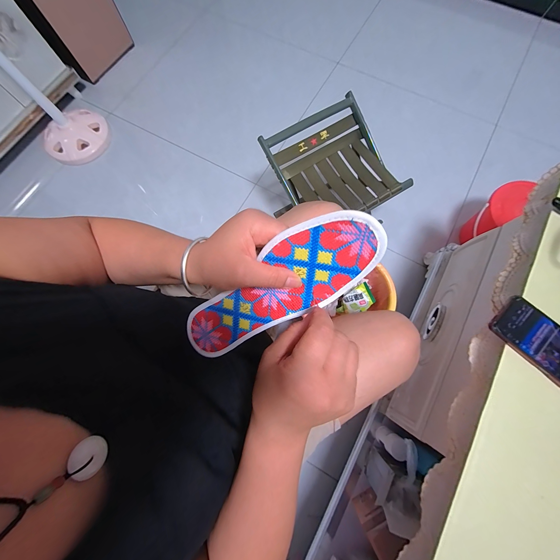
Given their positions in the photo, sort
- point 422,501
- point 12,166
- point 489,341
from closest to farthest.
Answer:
point 422,501 < point 489,341 < point 12,166

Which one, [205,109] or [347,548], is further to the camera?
[205,109]

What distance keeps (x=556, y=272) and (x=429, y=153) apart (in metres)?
0.929

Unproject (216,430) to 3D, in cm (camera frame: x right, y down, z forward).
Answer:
(-7.1, 16.7, 26.8)

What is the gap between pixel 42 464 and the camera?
151 millimetres

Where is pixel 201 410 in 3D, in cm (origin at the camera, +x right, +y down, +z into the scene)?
(-8.7, 14.6, 26.9)

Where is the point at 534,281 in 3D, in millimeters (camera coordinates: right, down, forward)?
(425, 2, 402)

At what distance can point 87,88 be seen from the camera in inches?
44.00

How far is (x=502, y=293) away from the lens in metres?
0.440

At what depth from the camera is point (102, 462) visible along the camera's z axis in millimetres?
174

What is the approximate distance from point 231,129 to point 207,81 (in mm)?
289

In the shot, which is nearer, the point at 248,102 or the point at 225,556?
the point at 225,556

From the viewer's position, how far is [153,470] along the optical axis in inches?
8.17

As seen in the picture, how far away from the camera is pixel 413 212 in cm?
102.0

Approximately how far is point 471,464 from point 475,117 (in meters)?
1.491

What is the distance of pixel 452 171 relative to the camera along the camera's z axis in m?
1.070

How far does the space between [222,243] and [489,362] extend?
47.7 cm

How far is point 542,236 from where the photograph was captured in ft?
1.397

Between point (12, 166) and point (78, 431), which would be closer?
point (78, 431)

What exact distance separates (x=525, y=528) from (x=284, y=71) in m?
1.670

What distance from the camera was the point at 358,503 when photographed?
60.9 centimetres

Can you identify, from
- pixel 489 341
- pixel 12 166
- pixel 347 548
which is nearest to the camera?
pixel 489 341

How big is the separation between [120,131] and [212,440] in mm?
1373
